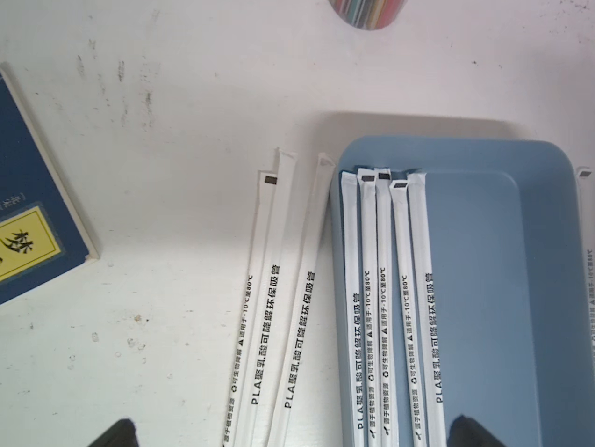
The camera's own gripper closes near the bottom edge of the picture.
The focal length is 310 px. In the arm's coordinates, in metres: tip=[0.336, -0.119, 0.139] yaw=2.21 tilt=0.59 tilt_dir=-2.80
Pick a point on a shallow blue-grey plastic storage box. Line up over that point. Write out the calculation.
Shallow blue-grey plastic storage box: pixel (510, 294)
Where the gripper would land: (266, 352)
Offset right in the image ≈ 0.202 m
Offset up in the image ≈ 0.035 m
Image right, in the arm's axes = (cos(yaw), sin(yaw)) = (cos(2.21), sin(2.21)) = (-0.597, 0.803)
Image up, in the arm's axes = (-sin(yaw), cos(yaw)) = (-0.803, -0.597)
Move = offset right × image right + offset up × image up = 0.202 × (-0.597, 0.803) + 0.035 × (-0.803, -0.597) = (-0.149, 0.141) m
Target = tip + move = (0.336, -0.119) + (-0.149, 0.141) = (0.187, 0.022) m
Distance to move = √((-0.149)² + 0.141²) = 0.205 m
Lined up before the move (within 0.02 m)? 0.205 ≥ 0.02, so no
